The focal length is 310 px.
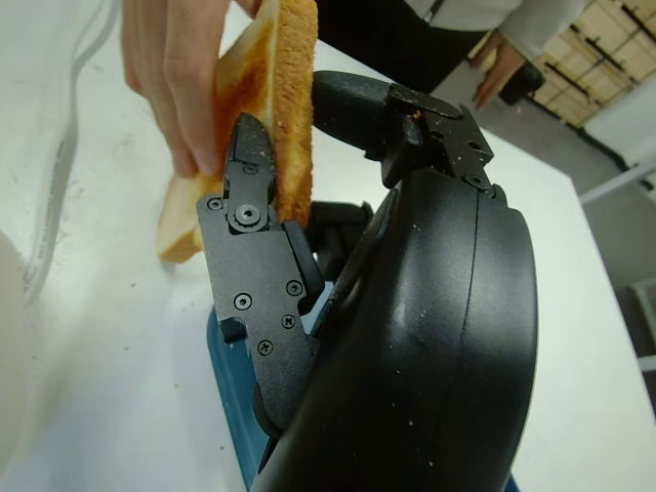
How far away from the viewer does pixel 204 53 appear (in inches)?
3.88

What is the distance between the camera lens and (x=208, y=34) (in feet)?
0.318

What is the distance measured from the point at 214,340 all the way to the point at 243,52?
0.153 meters

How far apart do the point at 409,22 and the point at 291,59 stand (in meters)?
0.452

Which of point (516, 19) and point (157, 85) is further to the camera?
point (516, 19)

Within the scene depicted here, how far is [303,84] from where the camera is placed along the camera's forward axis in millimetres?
99

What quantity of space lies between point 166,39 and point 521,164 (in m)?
0.563

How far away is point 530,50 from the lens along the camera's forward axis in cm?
48.7

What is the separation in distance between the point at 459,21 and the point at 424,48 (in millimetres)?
56

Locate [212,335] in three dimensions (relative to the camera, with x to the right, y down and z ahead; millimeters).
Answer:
(-64, 58, 188)

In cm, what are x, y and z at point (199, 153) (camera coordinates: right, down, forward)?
(-4.6, -3.4, 12.0)

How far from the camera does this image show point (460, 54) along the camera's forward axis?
50.0 cm

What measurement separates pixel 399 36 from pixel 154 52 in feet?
1.528

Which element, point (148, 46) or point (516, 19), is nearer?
point (148, 46)

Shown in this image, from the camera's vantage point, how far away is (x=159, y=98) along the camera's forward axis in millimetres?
114

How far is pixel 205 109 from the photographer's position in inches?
4.24

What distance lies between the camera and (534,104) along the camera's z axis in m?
2.771

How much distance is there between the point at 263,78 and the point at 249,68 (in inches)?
0.46

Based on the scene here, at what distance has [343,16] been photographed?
1.476 ft

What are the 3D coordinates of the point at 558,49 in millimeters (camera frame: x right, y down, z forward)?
(1928, -1528, 2408)
